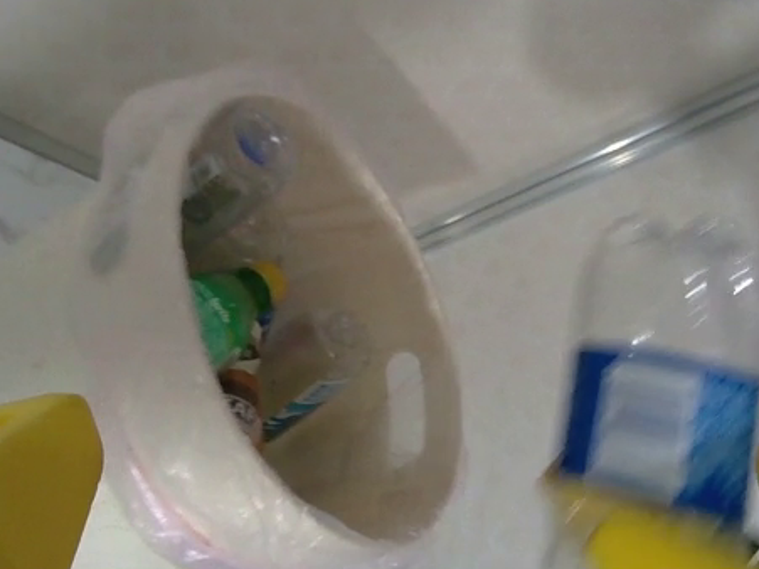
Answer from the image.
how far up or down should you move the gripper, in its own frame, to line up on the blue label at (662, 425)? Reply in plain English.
Go 6.7 centimetres down.
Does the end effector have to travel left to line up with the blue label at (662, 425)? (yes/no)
no
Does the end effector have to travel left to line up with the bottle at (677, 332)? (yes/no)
no
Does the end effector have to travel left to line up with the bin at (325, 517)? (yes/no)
yes
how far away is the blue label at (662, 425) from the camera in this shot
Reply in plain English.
Depth: 18.5 centimetres.
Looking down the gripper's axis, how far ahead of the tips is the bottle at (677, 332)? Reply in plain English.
Close to 8.5 centimetres.
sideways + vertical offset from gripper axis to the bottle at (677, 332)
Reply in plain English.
Go 7.2 centimetres right and 4.9 centimetres down.
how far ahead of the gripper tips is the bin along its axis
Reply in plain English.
Around 11.0 centimetres forward.
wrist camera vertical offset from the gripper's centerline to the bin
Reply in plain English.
It's 16.7 centimetres down.
